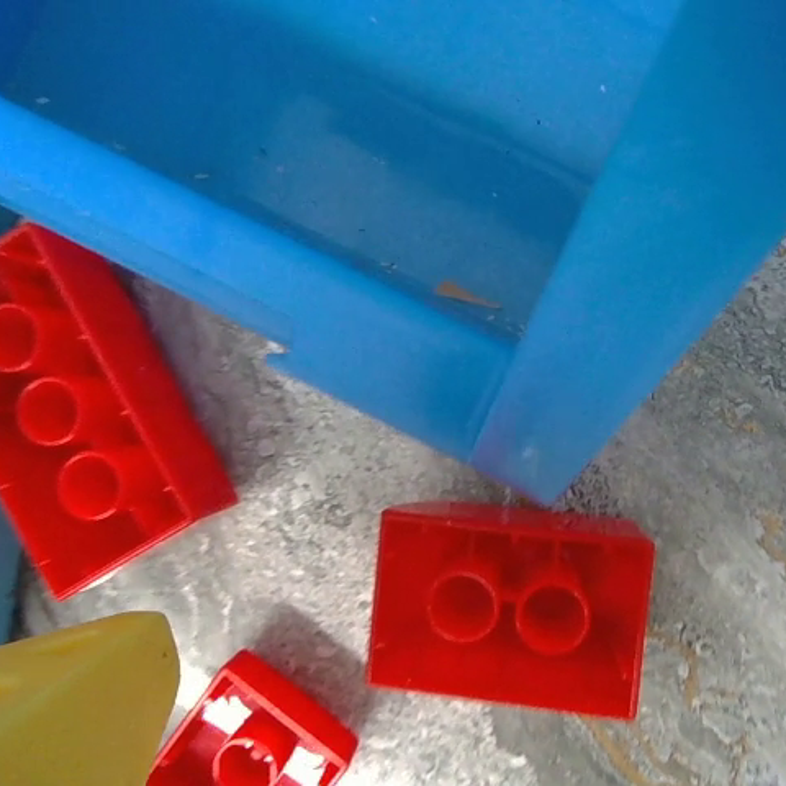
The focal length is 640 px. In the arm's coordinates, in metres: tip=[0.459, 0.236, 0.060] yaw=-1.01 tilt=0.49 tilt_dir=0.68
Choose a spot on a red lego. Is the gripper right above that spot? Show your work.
Red lego: at (100, 462)
Where the gripper would land: (493, 595)
Gap right in the picture ~ -0.073 m
Gap up in the picture ~ 0.025 m
Picture right, in the arm's axes = (cos(yaw), sin(yaw)) = (cos(-1.01), sin(-1.01)) = (0.532, -0.847)
Picture up, in the arm's axes = (-sin(yaw), cos(yaw)) = (0.847, 0.532)
Move = gap right * picture right + gap up * picture up = -0.073 * (0.532, -0.847) + 0.025 * (0.847, 0.532) = (-0.018, 0.075) m
Target = tip + move = (0.459, 0.236) + (-0.018, 0.075) = (0.441, 0.311) m
Distance to move = sqrt((-0.018)**2 + 0.075**2) = 0.077 m
Lined up (within 0.02 m)? 0.077 >= 0.02, so no
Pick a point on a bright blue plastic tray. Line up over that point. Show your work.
Bright blue plastic tray: at (274, 143)
Where the gripper would land: (493, 595)
Gap right in the picture ~ -0.044 m
Gap up in the picture ~ 0.091 m
Picture right, in the arm's axes = (cos(yaw), sin(yaw)) = (cos(-1.01), sin(-1.01)) = (0.532, -0.847)
Picture up, in the arm's axes = (-sin(yaw), cos(yaw)) = (0.847, 0.532)
Move = gap right * picture right + gap up * picture up = -0.044 * (0.532, -0.847) + 0.091 * (0.847, 0.532) = (0.054, 0.086) m
Target = tip + move = (0.459, 0.236) + (0.054, 0.086) = (0.513, 0.322) m
Distance to move = sqrt(0.054**2 + 0.086**2) = 0.102 m
Already lined up (within 0.02 m)? 0.102 >= 0.02, so no
